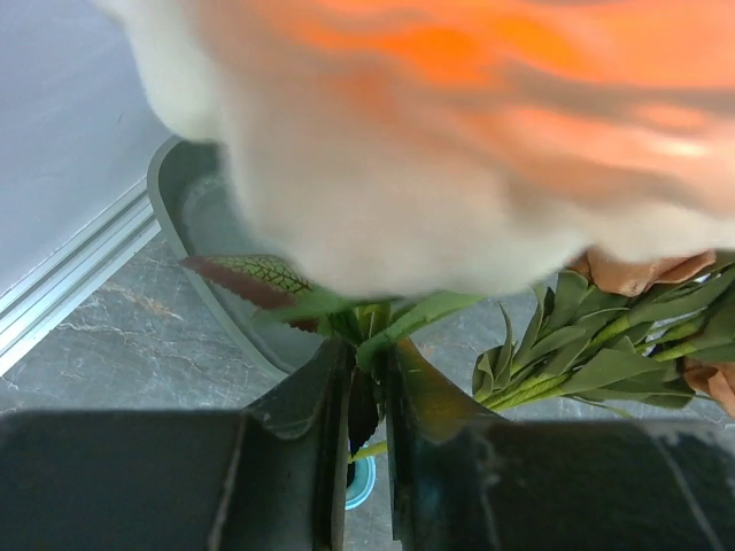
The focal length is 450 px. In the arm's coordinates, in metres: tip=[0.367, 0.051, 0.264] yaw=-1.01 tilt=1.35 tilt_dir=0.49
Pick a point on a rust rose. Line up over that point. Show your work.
Rust rose: pixel (621, 278)
Spot straight below the gripper: (281, 431)
Gap right in the picture ≈ 0.067 m
Gap up in the picture ≈ 0.010 m
Picture right, in the arm's axes = (cos(yaw), sin(yaw)) = (cos(-1.01), sin(-1.01)) = (0.532, -0.847)
Picture up, in the arm's axes = (-sin(yaw), cos(yaw)) = (0.847, 0.532)
Move = gap right × picture right + gap up × picture up = 0.067 × (0.532, -0.847) + 0.010 × (0.847, 0.532) = (0.044, -0.051) m
Target = tip + move = (0.367, 0.051) + (0.044, -0.051) = (0.411, 0.000) m
Distance to move = √(0.044² + (-0.051)²) = 0.067 m
Lined up before moving (within 0.02 m)? 0.067 ≥ 0.02, so no
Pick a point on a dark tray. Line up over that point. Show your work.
Dark tray: pixel (187, 189)
Spot straight below the gripper: (281, 431)
Gap right in the picture ≈ -0.105 m
Gap up in the picture ≈ 0.205 m
Picture right, in the arm's axes = (cos(yaw), sin(yaw)) = (cos(-1.01), sin(-1.01)) = (0.532, -0.847)
Picture up, in the arm's axes = (-sin(yaw), cos(yaw)) = (0.847, 0.532)
Move = gap right × picture right + gap up × picture up = -0.105 × (0.532, -0.847) + 0.205 × (0.847, 0.532) = (0.118, 0.198) m
Target = tip + move = (0.367, 0.051) + (0.118, 0.198) = (0.485, 0.249) m
Distance to move = √(0.118² + 0.198²) = 0.230 m
Lined up before moving (within 0.02 m)? 0.230 ≥ 0.02, so no
